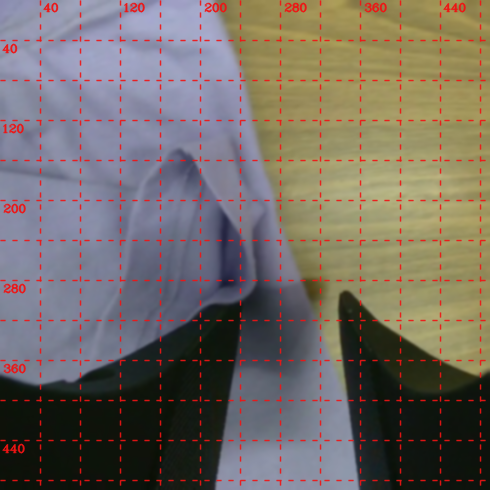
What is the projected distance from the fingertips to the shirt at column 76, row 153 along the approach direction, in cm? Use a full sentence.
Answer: The fingertips would come level with the shirt at column 76, row 153 after a forward move of 2.4 cm.
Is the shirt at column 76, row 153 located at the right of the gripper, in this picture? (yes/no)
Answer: no
